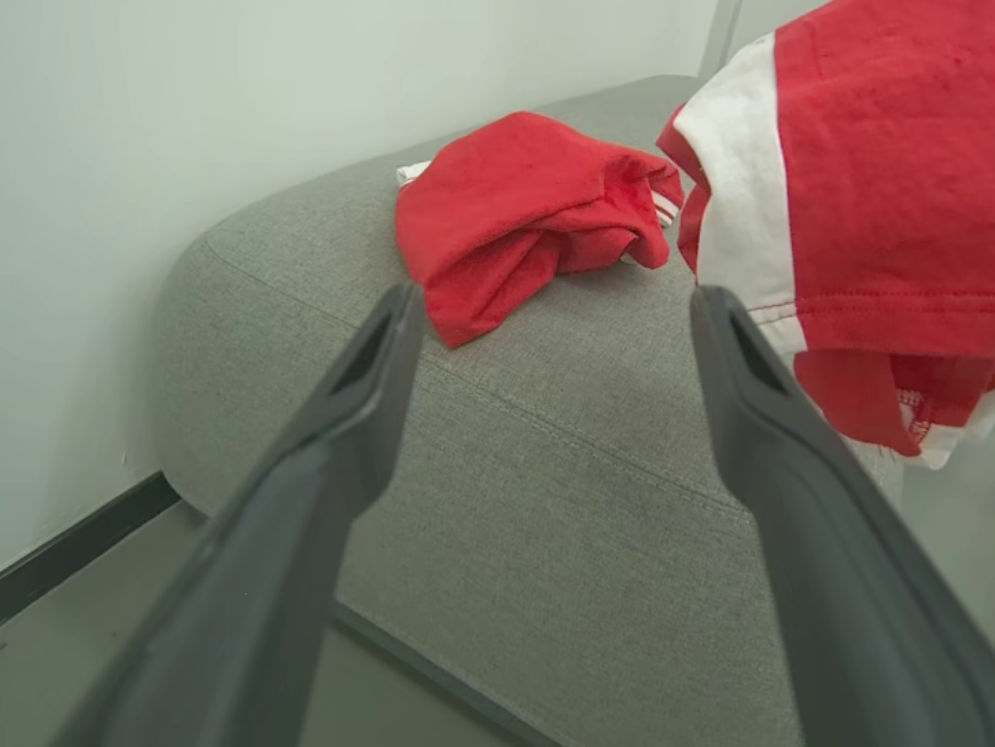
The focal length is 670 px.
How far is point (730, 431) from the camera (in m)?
0.09
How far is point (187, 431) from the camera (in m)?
0.53
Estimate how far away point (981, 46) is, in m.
0.21
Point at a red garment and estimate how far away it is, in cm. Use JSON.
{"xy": [538, 199], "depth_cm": 43.3}
